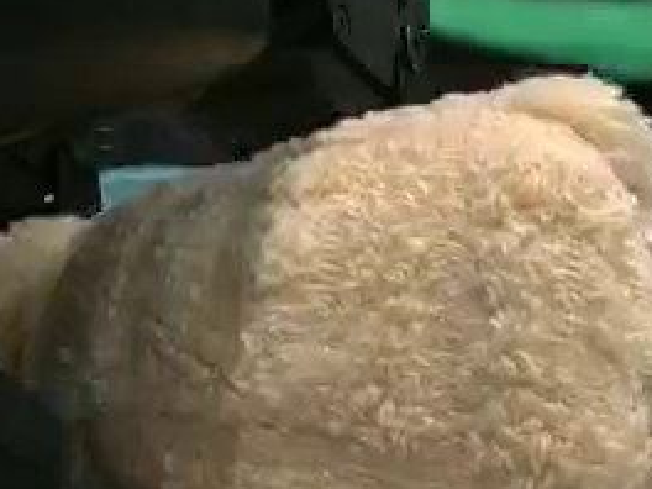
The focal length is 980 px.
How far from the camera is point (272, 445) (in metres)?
0.094

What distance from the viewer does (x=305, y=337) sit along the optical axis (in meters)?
0.094

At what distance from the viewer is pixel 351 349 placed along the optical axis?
0.093 meters

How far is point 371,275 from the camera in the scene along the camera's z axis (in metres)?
0.095

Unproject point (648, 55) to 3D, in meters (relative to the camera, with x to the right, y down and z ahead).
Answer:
(0.251, -0.148, 0.782)

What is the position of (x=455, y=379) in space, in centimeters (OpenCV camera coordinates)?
(1.2, 1.3, 9.2)

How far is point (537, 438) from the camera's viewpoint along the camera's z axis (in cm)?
9.1

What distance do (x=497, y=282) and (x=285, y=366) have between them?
0.86 inches

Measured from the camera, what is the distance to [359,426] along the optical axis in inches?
3.65

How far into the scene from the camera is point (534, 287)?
0.093m

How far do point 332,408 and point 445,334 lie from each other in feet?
0.042

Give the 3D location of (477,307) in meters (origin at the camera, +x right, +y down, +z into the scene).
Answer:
(0.014, 0.006, 0.093)

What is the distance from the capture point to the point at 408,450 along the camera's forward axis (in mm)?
92

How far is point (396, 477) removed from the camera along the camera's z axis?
0.306 ft
